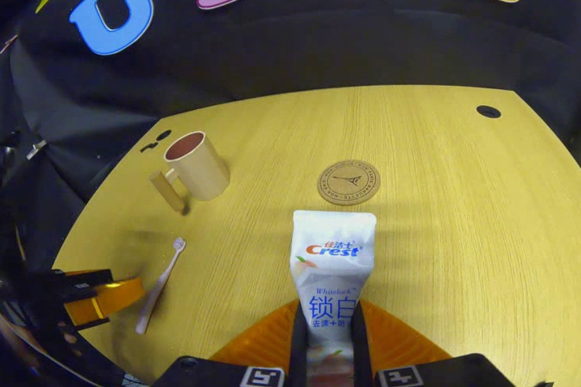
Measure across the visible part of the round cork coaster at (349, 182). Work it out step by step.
Physical span ≈ 9.0 cm
Edge pixels: (317, 183), (379, 183)
Apparent span = 379 − 317 = 62 px
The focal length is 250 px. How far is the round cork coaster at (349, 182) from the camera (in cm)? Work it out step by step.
Depth = focal length × physical span ÷ apparent span = 250 × 9.0 ÷ 62 = 36.3 cm
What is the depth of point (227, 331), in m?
0.237
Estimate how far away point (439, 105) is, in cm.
46.3
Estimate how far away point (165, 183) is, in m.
0.310
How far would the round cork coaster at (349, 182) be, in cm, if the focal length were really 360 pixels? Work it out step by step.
Depth = focal length × physical span ÷ apparent span = 360 × 9.0 ÷ 62 = 52.3 cm
